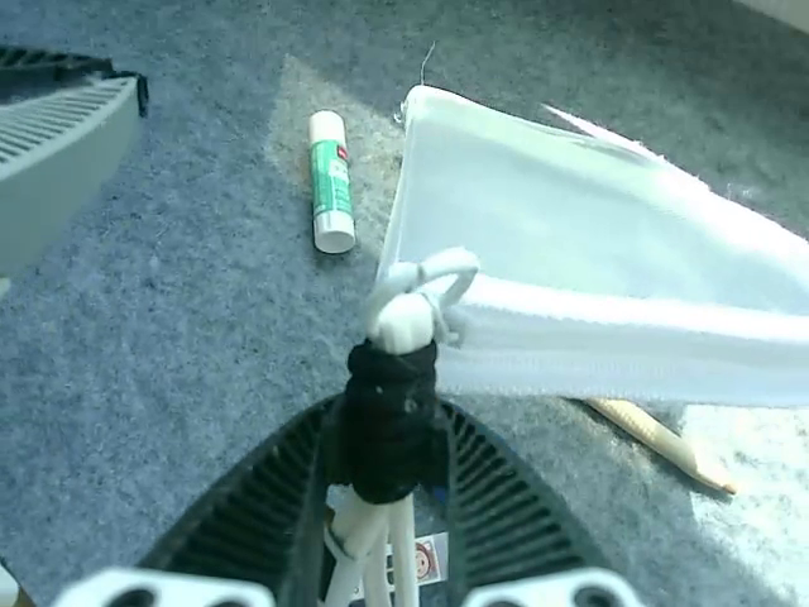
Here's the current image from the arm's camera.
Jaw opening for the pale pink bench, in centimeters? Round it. There isn't a pale pink bench in this view.
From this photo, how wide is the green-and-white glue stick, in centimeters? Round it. I'd say 2 centimetres.
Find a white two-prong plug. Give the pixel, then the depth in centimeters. I don't see the white two-prong plug anywhere in the frame.
